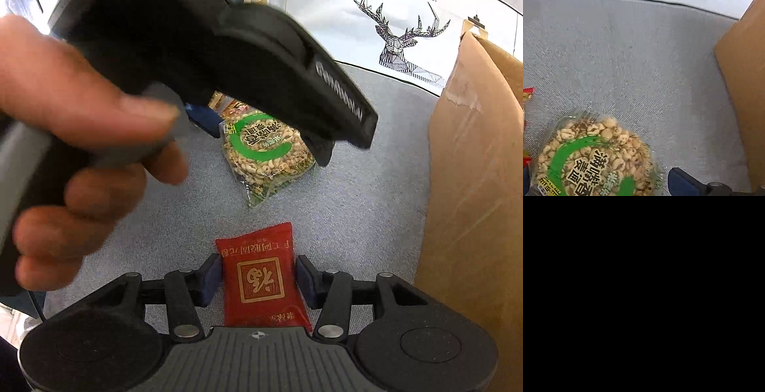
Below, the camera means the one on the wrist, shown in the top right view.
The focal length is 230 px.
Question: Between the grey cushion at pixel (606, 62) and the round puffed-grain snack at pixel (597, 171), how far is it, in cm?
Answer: The distance is about 10.5 cm.

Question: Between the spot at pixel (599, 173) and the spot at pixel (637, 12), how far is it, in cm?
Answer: The distance is about 18.7 cm.

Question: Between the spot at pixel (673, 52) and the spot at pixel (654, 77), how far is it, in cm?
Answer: The distance is about 4.4 cm.

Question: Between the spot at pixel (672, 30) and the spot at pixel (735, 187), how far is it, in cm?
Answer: The distance is about 18.0 cm.

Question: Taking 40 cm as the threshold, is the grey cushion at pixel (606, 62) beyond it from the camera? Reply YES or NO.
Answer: NO.

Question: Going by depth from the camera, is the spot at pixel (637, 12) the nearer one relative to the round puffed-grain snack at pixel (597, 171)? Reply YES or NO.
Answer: NO.

